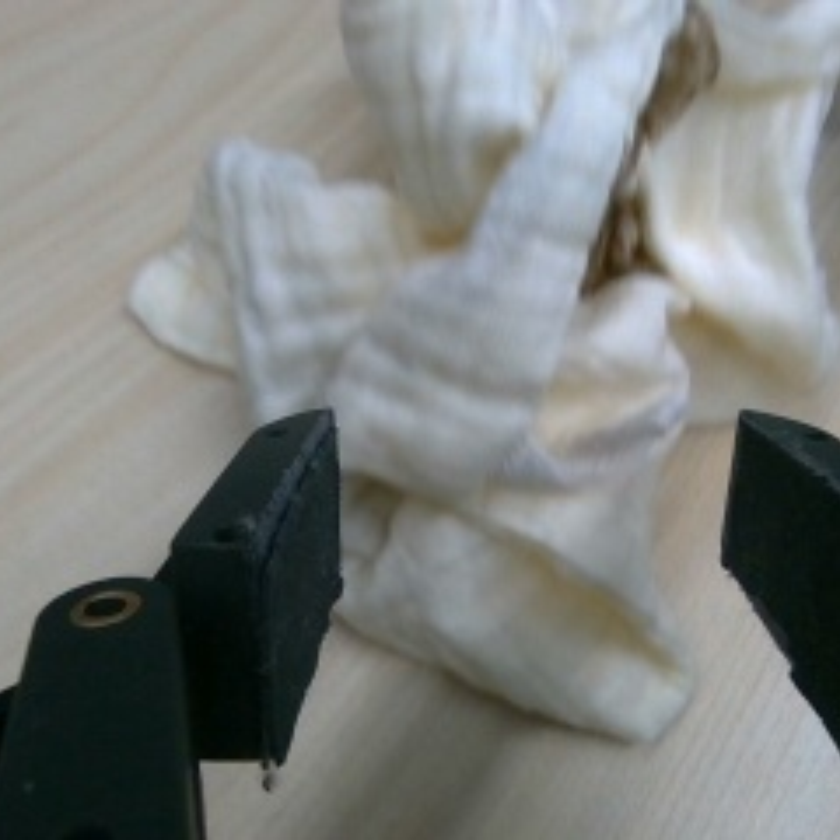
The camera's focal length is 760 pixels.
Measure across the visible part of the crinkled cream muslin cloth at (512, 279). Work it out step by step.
True size ≈ 12.8 cm
Edge pixels: (217, 153), (780, 394)
Size in the image = √((780 - 217)² + (394 - 153)²) = 612 px
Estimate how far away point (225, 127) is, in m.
0.20
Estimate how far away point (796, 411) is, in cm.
17.0
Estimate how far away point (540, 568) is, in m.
0.14
